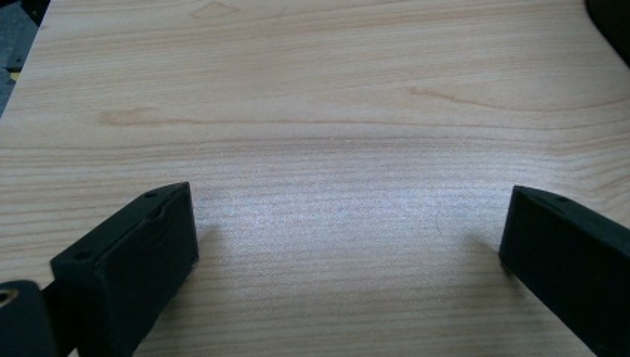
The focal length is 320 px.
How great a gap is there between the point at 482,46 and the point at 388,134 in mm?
62

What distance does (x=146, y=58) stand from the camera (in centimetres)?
13.3

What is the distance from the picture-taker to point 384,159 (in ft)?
0.363

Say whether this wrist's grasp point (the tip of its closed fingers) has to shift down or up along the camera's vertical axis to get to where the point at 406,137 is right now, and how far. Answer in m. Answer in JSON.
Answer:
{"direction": "up", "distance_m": 0.022}

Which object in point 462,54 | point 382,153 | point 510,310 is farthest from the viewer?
point 462,54

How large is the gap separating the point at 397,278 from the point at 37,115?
14.1 centimetres

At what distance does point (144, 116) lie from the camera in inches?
4.71

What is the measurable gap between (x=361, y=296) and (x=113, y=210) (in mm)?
82

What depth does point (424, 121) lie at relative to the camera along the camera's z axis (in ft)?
0.387

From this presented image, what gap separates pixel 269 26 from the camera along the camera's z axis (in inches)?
5.54

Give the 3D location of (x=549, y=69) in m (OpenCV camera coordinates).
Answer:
(0.094, -0.044, 0.129)

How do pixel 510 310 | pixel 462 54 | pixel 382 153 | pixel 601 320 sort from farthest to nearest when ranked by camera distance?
1. pixel 462 54
2. pixel 382 153
3. pixel 510 310
4. pixel 601 320

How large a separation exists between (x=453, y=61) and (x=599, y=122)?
0.057m

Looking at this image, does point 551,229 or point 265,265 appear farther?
point 265,265

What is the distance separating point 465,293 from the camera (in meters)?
0.091

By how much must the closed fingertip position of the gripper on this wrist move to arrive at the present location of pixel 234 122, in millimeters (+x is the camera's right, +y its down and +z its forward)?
(-39, -28, 4)

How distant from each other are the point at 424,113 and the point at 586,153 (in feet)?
0.186

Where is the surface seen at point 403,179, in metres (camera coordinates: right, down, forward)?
(0.029, 0.000, 0.107)

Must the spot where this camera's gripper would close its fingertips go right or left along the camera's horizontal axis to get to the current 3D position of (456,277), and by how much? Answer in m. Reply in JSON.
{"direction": "right", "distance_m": 0.032}

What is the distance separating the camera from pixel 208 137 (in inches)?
4.53

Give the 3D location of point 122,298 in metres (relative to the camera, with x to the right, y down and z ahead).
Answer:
(-0.035, 0.022, 0.058)

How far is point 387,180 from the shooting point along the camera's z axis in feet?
0.352

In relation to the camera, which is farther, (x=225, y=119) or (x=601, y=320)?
(x=225, y=119)

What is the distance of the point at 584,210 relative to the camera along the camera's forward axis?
0.238ft

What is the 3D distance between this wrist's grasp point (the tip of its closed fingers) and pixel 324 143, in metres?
0.021

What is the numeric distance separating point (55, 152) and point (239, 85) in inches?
2.72
